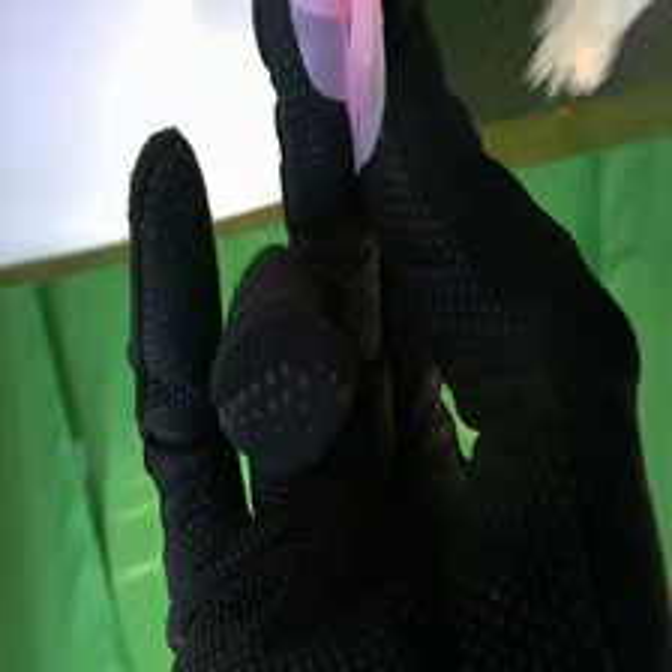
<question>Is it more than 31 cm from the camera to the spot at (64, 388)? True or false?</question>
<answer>True</answer>
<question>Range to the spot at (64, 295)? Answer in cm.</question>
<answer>Around 69 cm</answer>
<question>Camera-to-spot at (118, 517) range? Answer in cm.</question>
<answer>Around 72 cm</answer>
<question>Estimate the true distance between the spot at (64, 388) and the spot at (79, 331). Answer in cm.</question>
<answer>Around 8 cm</answer>
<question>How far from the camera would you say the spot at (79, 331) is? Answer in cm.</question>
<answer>Around 70 cm</answer>
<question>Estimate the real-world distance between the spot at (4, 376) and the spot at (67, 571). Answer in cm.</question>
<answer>Around 26 cm</answer>
